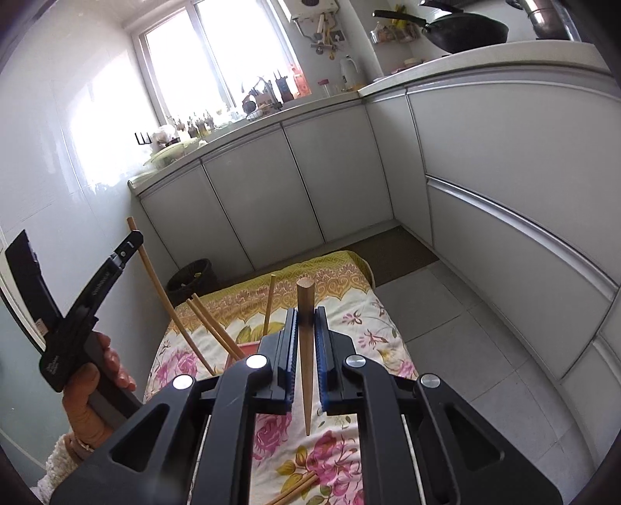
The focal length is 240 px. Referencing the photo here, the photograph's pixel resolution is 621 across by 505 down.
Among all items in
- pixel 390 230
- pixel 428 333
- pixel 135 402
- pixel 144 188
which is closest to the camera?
pixel 135 402

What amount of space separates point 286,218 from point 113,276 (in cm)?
103.8

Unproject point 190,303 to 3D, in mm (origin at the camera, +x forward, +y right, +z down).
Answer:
(370, -198, 79)

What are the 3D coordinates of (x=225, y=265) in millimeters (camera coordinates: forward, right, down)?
(1237, -435, 44)

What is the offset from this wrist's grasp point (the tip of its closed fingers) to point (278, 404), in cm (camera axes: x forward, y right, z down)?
(-6.5, -1.0, 1.0)

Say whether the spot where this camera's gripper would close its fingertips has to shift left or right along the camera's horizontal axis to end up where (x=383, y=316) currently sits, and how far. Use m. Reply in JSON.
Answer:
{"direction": "right", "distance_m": 0.157}

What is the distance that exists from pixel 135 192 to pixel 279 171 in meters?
0.75

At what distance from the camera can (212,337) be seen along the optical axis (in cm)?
56.5

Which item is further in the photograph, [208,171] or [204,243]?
[204,243]

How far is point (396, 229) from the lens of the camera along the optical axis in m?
1.28

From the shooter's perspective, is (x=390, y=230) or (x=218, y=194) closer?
(x=218, y=194)

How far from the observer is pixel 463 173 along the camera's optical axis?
53.5cm

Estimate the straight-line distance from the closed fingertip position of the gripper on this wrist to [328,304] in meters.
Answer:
0.42

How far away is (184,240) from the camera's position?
1138mm

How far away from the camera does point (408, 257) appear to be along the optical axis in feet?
3.49

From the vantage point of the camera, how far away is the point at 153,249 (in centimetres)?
102.8

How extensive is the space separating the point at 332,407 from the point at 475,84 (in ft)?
2.02

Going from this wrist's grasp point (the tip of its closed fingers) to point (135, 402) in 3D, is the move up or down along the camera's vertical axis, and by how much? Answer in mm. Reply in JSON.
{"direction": "down", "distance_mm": 98}

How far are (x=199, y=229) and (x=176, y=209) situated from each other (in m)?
0.16

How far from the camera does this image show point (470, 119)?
1.325 ft

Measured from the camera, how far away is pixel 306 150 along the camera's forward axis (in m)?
1.02

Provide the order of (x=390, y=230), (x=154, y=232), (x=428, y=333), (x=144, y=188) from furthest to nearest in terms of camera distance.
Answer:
(x=390, y=230) → (x=154, y=232) → (x=144, y=188) → (x=428, y=333)

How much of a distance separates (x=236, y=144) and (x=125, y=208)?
0.61 m

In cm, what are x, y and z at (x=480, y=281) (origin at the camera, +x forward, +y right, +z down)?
(62.5, 56.5, 8.1)

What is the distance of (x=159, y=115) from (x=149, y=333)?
155.7 centimetres

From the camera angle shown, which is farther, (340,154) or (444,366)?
(340,154)

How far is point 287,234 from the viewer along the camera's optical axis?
47.55 inches
